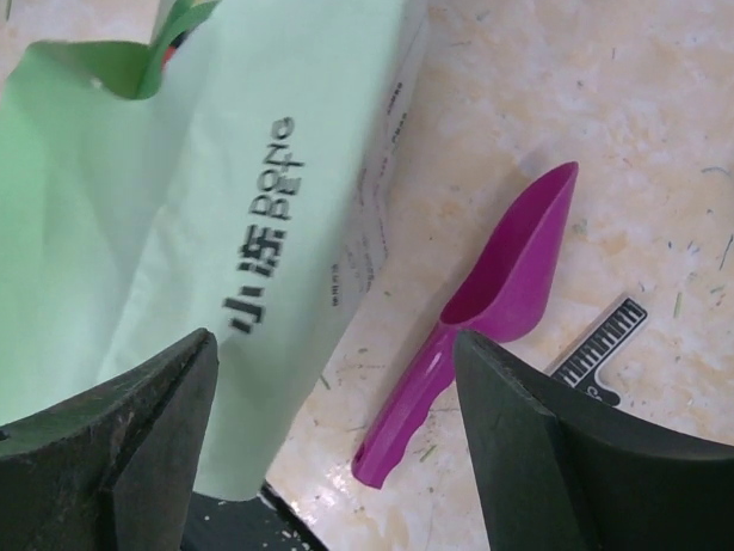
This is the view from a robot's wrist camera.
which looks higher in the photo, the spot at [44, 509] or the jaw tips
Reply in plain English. The jaw tips are higher in the photo.
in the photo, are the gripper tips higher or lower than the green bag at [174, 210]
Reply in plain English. The gripper tips are lower in the photo.
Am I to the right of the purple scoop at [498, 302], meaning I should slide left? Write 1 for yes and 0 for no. 0
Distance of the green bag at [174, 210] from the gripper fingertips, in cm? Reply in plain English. The green bag at [174, 210] sits 6.6 centimeters from the gripper's fingertips.
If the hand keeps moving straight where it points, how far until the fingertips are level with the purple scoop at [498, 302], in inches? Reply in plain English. The approach depth from the fingertips to the purple scoop at [498, 302] is about 3.4 inches.
